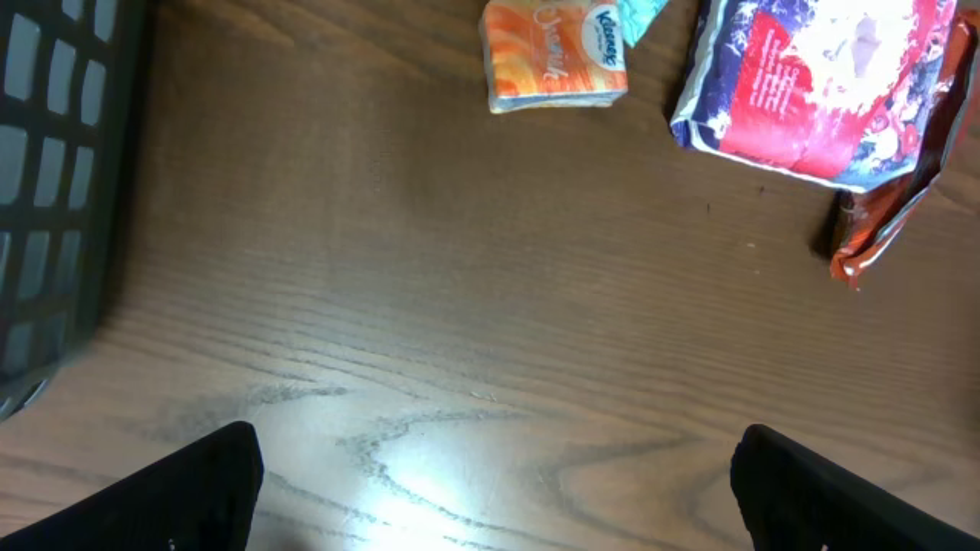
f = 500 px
Query: how to center the jaws on the orange glossy snack packet at (553, 39)? left or right, up or down, how much
I need it in centimetres. Leave out the unit. Use signs: + is right and down.
Result: [+3.1, -7.0]
Query: distance left right from fingers to the chocolate wrapper at (876, 211) (centimetres)? Leave out the unit. Count right as positive.
Result: +22.5
Query: Compute the distance along the gripper's forward axis from the finger tips to the orange glossy snack packet at (553, 39). I need it in centimetres. Leave out the unit.
Result: 21.4
